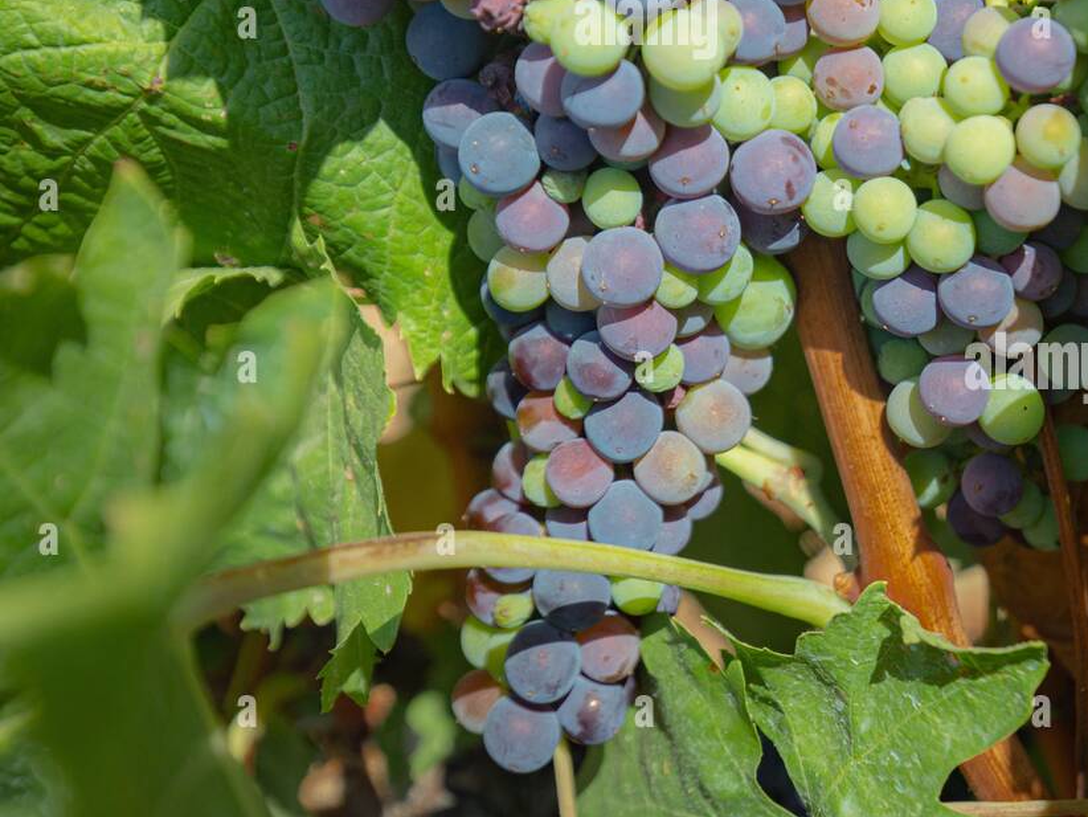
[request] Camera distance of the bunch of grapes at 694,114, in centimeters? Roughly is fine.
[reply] 34 cm.
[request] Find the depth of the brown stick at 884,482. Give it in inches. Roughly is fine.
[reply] 15 in.
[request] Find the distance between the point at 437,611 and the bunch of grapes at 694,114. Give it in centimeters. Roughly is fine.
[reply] 16 cm.
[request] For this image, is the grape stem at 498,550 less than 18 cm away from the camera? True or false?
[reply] False.
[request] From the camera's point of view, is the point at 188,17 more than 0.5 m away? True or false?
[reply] False.
